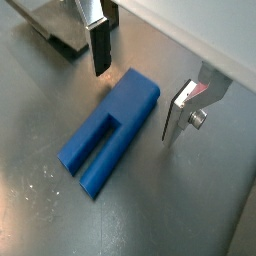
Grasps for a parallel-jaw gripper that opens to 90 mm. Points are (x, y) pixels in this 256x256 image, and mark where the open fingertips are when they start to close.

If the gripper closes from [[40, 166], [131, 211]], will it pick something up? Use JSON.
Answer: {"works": false, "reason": "slips"}

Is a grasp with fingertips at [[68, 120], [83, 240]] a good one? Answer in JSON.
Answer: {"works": true}

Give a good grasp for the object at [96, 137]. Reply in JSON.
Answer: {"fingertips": [[92, 107], [142, 150]]}

